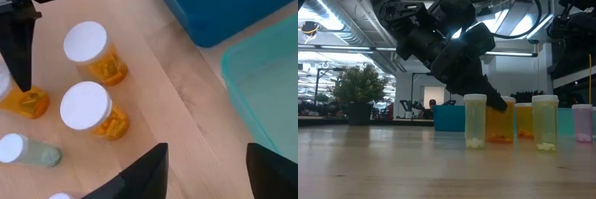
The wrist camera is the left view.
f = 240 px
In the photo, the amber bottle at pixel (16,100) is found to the left of the gripper.
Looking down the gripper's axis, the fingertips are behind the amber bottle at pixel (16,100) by 13.6 cm.
